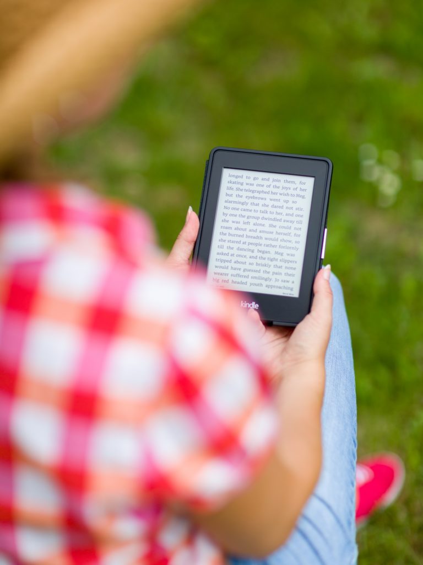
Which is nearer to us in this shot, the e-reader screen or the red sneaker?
The e-reader screen
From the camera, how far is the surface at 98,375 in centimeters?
Roughly 69.1 cm
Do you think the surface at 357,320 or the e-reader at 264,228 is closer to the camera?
The e-reader at 264,228
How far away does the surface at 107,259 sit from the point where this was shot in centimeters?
Roughly 70.9 cm
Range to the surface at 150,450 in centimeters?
Roughly 69.7 cm
